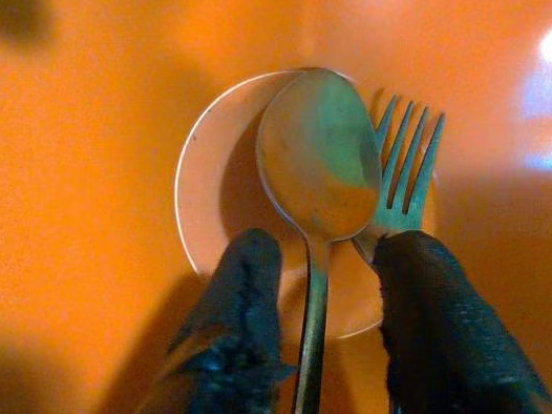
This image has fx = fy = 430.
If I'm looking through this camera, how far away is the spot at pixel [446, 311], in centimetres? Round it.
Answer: 7 centimetres
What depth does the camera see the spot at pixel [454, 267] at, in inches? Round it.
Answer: 3 inches
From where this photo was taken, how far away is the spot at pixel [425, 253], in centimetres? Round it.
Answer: 8 centimetres
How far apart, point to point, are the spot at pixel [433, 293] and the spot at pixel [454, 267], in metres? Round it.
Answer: 0.01 metres
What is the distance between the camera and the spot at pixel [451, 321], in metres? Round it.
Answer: 0.07 metres
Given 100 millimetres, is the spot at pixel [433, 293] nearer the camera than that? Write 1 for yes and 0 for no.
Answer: 1
